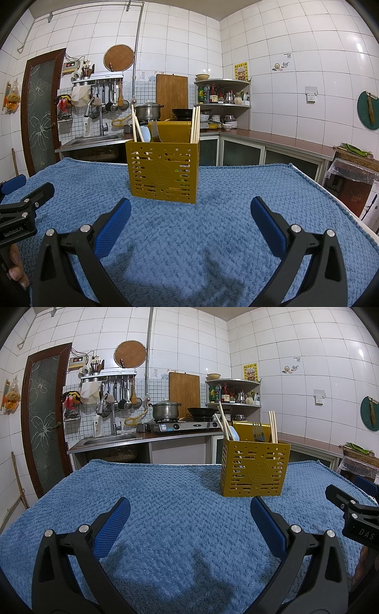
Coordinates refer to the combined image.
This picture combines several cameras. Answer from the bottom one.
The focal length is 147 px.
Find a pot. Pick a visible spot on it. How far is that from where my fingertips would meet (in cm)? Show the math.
Where the fingertips would meet: at (189, 495), depth ≈ 13.1 cm
Pot: at (166, 411), depth ≈ 122.6 cm
Ahead = object depth − fingertip depth = 122.6 − 13.1 = 109.5 cm
Right of the fingertips ≈ -20.3 cm
Down from the fingertips ≈ -44.1 cm
Total distance = √(ahead² + right² + down²) = √(109.5² + (-20.3)² + (-44.1)²) = 119.8 cm
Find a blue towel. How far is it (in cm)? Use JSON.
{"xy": [166, 496], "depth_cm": 31.8}
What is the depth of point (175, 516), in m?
0.255
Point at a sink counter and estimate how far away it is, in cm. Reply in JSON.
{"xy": [113, 444], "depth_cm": 89.3}
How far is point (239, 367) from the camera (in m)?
1.834
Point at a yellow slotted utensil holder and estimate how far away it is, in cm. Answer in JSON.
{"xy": [255, 470], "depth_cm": 29.3}
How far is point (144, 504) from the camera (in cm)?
28.3
